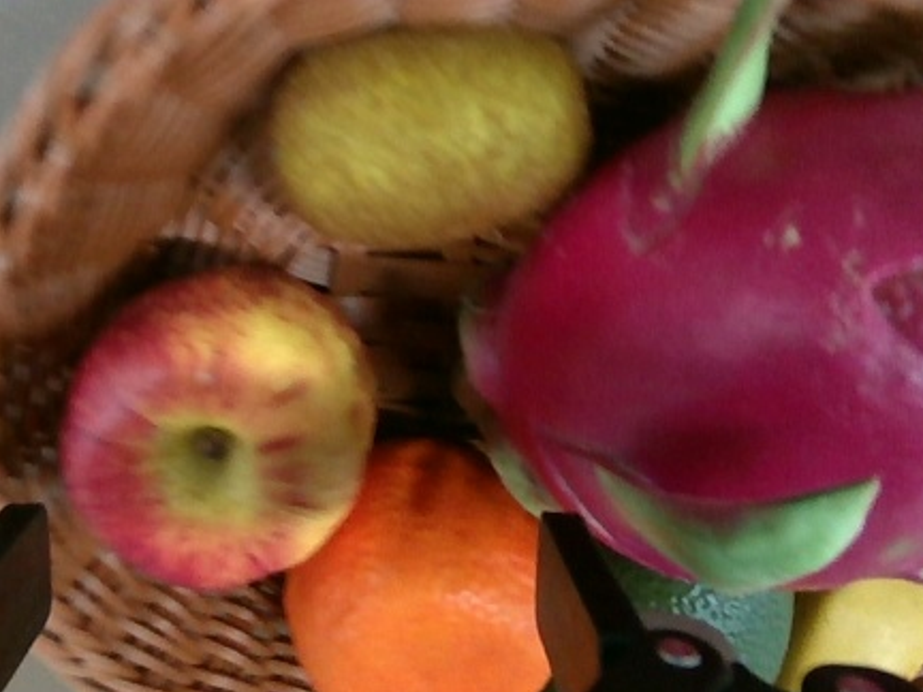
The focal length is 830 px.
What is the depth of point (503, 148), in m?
0.158
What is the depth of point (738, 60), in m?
0.146
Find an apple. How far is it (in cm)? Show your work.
Position in the image: (223, 402)
Edges: (72, 392), (366, 458)
Span in pixels = sqrt((366 - 72)^2 + (458 - 392)^2) = 301 px
Physical span: about 6.4 cm
Distance from the camera = focal length * physical span / span in pixels = 830 * 6.4 / 301 = 17.6 cm
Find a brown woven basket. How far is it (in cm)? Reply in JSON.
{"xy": [122, 178], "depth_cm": 17.9}
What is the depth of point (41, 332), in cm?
18.5
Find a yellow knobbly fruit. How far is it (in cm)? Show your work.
Position in the image: (417, 139)
Edges: (271, 148), (591, 125)
Span in pixels = sqrt((591 - 271)^2 + (148 - 125)^2) = 321 px
Physical span: about 6.5 cm
Distance from the camera = focal length * physical span / span in pixels = 830 * 6.5 / 321 = 16.8 cm
